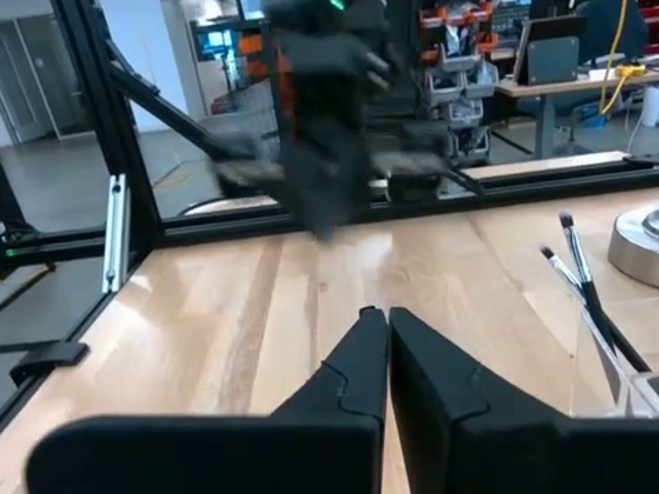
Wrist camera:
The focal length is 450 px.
Input: Give the depth of the spot at pixel column 372, row 378 relative to the camera.
Output: 6.8 centimeters.
Input: Please tell me the depth of the spot at pixel column 452, row 66 as seen from the camera.
Output: 193.2 centimeters.
Input: Give the depth of the spot at pixel column 111, row 322 relative to the camera.
Output: 44.5 centimeters.
Input: The spot at pixel column 452, row 66 and the spot at pixel column 656, row 73: distance?
Output: 88.4 centimeters.
Input: Find the distance between the spot at pixel column 656, row 73 and the camera.
Output: 188.8 centimeters.
Input: The spot at pixel column 312, row 189 vs the spot at pixel column 246, row 238: is the first one farther from the camera? (yes/no)
Output: No.
